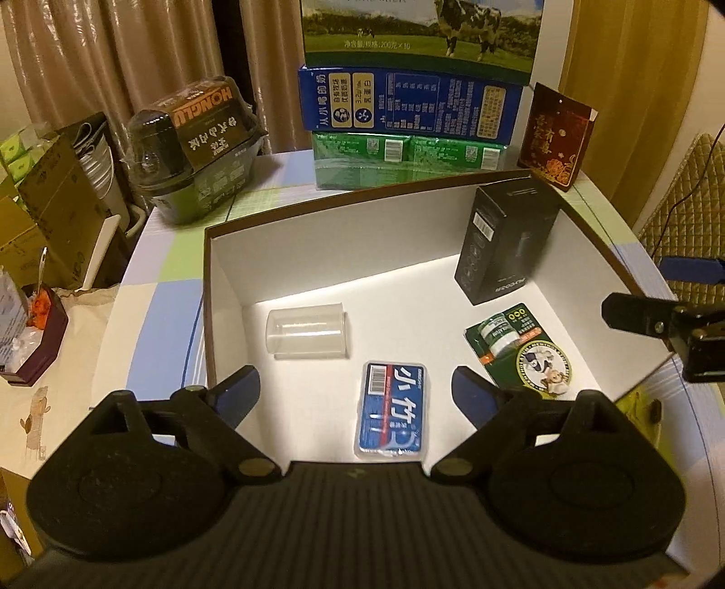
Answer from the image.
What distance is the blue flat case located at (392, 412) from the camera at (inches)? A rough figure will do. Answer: ~10 in.
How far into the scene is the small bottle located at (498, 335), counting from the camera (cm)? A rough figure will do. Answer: ~30 cm.
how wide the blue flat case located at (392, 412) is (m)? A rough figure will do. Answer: ~0.05 m.
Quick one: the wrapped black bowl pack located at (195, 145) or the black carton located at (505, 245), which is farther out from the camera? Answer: The wrapped black bowl pack.
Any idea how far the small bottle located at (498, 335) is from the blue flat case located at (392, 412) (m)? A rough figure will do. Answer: ~0.13 m.
